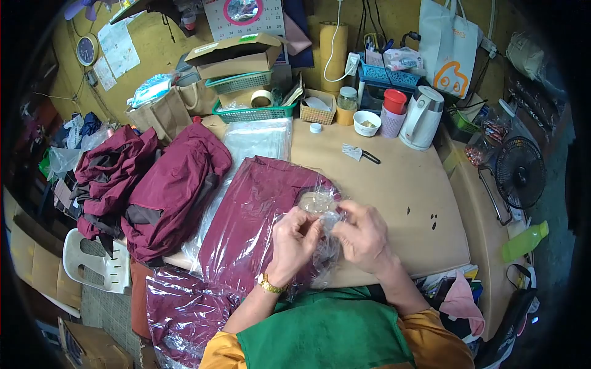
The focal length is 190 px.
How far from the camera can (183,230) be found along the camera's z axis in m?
0.422

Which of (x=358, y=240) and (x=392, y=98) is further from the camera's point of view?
(x=392, y=98)

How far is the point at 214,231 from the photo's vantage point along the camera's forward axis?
440 millimetres

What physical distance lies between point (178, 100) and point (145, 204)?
1.437 ft

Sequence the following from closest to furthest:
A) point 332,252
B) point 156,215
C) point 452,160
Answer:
1. point 332,252
2. point 156,215
3. point 452,160

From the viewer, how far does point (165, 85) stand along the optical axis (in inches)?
22.13

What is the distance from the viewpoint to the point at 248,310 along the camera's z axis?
0.285m

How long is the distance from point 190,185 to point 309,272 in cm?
37.5

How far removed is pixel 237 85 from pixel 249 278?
23.72 inches

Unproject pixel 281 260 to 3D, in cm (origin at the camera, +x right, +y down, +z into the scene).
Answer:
(-1.8, 11.6, 28.6)

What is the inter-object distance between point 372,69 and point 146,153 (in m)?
0.841

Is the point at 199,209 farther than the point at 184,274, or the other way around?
the point at 184,274

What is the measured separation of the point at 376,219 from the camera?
0.257 m

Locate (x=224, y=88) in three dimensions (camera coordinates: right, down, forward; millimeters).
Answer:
(-250, -360, 588)

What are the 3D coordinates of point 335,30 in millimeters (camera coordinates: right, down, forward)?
(137, -508, 445)

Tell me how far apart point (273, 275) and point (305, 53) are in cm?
78.4

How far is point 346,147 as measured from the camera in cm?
59.2

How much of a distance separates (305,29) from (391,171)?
0.616 metres

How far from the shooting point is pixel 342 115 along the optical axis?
2.122ft

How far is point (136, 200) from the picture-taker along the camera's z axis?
449mm

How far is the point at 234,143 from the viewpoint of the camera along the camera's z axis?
62.9 cm

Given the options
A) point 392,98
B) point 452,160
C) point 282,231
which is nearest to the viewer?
point 282,231

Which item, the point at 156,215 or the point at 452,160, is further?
the point at 452,160
